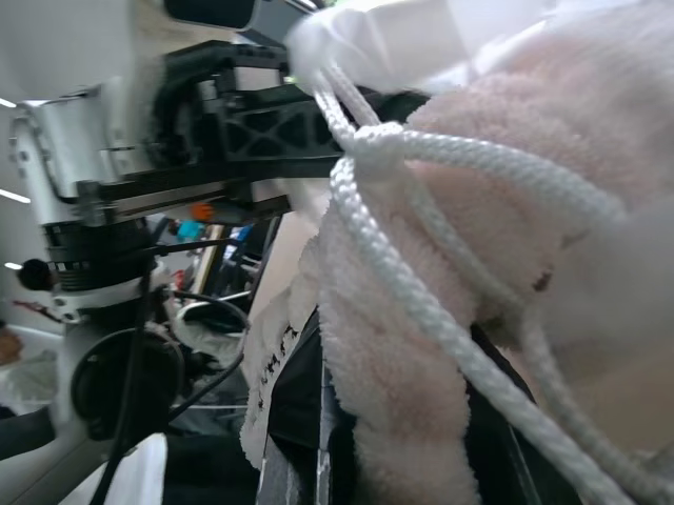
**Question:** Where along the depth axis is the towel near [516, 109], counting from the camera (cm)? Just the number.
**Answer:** 6.1

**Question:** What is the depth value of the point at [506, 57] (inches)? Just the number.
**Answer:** 2.7

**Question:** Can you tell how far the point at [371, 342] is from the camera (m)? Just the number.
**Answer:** 0.057

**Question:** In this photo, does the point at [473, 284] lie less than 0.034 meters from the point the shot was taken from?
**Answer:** Nope

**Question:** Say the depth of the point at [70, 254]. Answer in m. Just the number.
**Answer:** 0.207

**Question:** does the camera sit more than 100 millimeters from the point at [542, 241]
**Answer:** Nope

